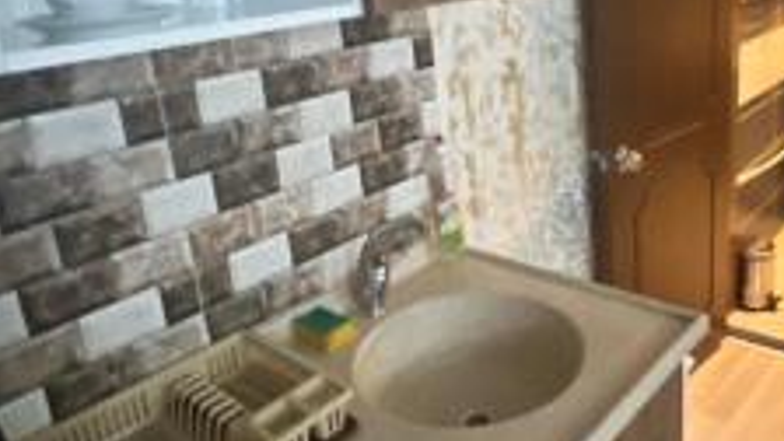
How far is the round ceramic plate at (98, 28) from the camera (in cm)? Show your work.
Endpoints: (20, 30), (174, 23)
Actual size ≈ 17.5 cm
Apparent size = √((174 − 20)² + (30 − 23)²) = 154 px
Focal length ≈ 700 px
Distance from the camera = focal length × actual size / apparent size = 700 × 17.5 / 154 = 79.5 cm
